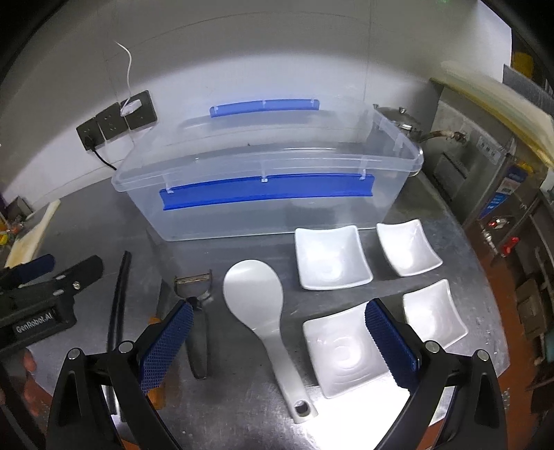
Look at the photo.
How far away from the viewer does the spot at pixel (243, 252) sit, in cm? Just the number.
29.4
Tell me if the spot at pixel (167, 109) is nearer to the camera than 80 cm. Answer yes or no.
Yes.
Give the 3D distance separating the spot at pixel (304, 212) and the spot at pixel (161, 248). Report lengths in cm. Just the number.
22.9
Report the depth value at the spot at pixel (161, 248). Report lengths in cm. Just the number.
30.7
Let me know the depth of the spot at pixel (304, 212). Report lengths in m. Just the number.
0.270
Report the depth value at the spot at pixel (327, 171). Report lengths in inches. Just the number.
8.0
